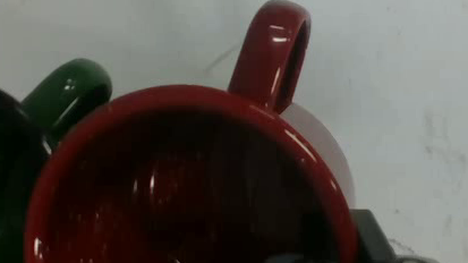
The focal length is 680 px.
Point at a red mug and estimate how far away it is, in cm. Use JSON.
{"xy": [180, 183], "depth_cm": 21.9}
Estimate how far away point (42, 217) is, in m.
0.17
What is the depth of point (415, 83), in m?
0.30
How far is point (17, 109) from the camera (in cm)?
24.0
